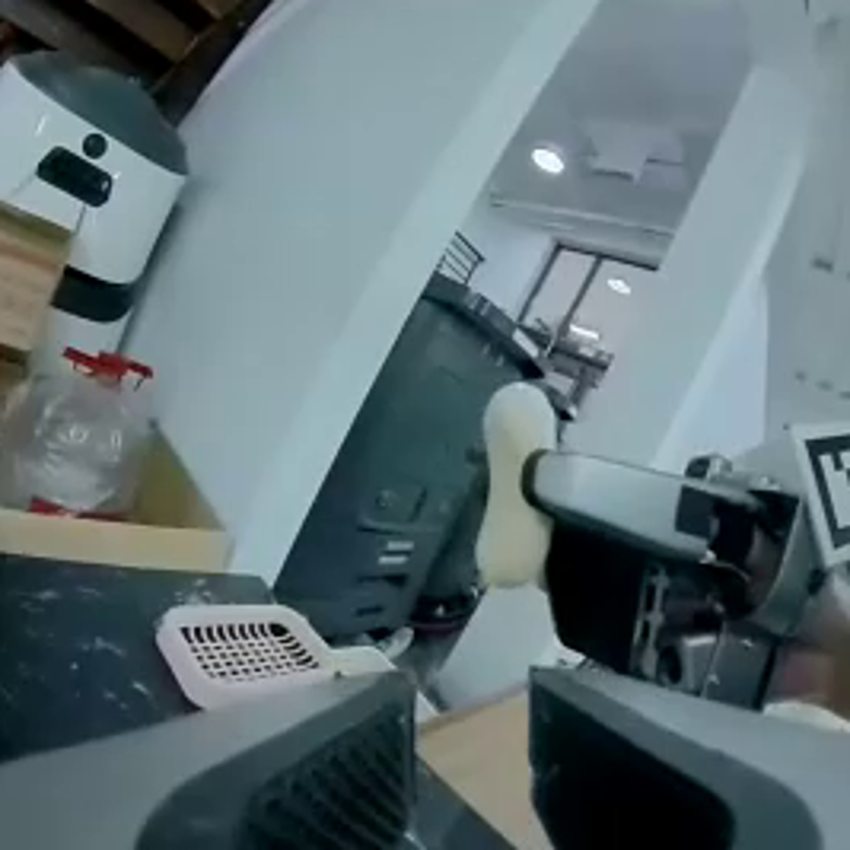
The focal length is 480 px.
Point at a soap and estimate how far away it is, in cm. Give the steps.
Pixel: (507, 488)
Opposite edges: (509, 588), (522, 382)
Apparent size = √((522 - 509)² + (588 - 382)²) = 206 px
Physical size ≈ 8.8 cm
Distance from the camera = focal length · physical size / apparent size = 480 · 8.8 / 206 = 20.5 cm
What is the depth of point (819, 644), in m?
0.19
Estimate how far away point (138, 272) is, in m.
0.99
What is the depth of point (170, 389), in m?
0.91
